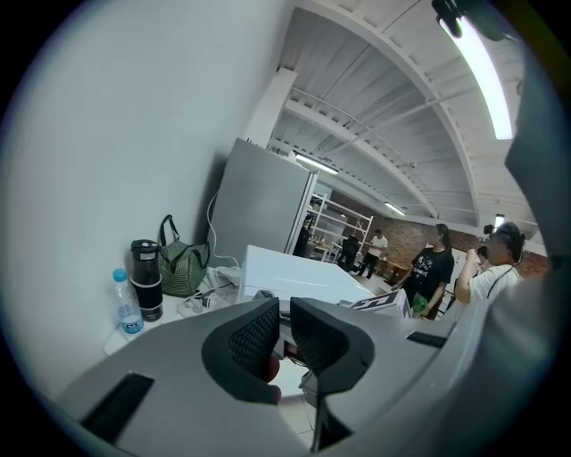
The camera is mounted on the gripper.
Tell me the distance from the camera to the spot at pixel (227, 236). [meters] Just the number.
0.73
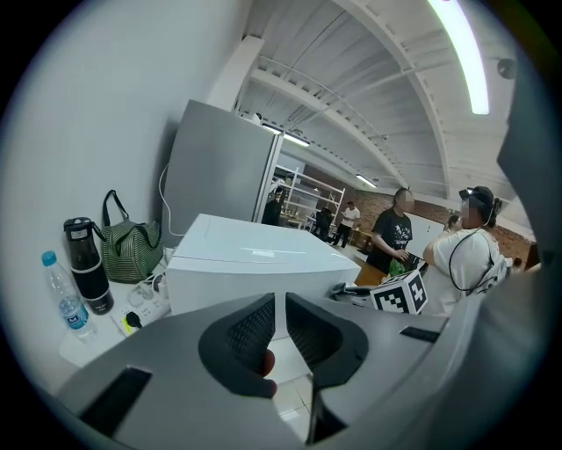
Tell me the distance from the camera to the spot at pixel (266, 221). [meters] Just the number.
1.84
